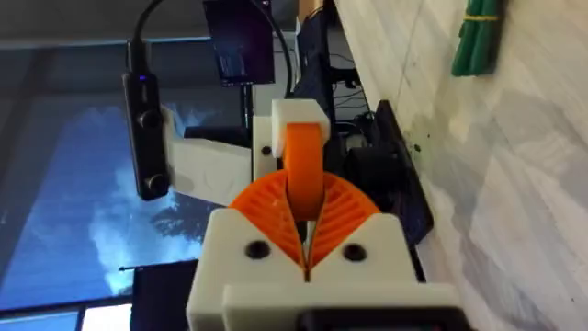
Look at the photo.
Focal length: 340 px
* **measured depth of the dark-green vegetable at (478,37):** 10.2 in.
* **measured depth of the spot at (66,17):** 104.9 in.
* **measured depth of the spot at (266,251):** 5.6 in.
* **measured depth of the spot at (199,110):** 110.3 in.
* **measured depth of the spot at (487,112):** 10.9 in.
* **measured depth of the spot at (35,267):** 85.0 in.
